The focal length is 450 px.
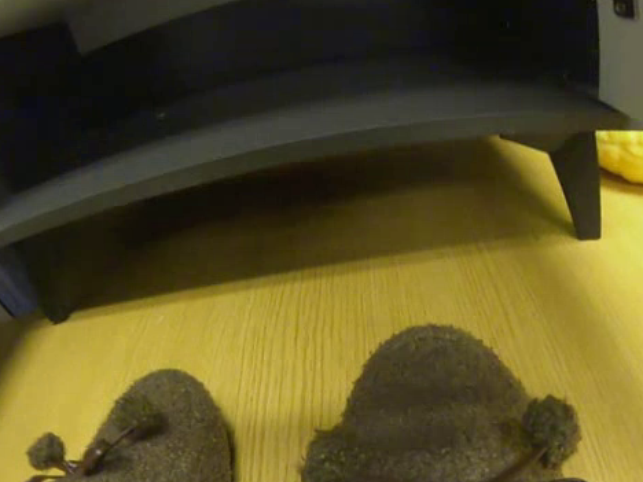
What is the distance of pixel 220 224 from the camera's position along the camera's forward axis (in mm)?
445

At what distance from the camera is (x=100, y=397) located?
0.270 m

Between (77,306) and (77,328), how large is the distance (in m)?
0.040

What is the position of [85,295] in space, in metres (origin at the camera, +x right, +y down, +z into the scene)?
(-0.236, 0.052, 0.392)

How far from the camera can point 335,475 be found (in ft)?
0.351

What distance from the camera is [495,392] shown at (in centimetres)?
13.7

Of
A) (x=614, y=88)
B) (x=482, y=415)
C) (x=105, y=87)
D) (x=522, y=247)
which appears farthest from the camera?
(x=105, y=87)

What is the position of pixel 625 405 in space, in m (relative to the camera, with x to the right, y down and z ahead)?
(0.167, 0.094, 0.182)

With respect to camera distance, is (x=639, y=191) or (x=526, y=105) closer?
(x=526, y=105)

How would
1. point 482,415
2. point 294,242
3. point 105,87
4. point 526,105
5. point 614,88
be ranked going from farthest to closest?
point 105,87, point 294,242, point 526,105, point 614,88, point 482,415

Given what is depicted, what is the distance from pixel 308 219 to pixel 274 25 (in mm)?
286

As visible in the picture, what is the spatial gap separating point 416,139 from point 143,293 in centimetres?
27.3

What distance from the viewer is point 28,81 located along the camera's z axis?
0.360 meters

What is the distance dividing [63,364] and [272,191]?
0.291 m

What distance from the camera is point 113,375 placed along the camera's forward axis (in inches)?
11.33

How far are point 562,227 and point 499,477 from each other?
29.4 centimetres

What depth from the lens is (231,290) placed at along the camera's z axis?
344 mm

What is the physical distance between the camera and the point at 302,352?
0.888 feet

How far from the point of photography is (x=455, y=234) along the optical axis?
0.348 m

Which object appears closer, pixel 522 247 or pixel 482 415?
pixel 482 415

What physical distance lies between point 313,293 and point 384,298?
0.174 ft

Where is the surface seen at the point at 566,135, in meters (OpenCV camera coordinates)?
(0.169, -0.093, 0.271)

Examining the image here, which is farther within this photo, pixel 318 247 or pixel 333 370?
pixel 318 247
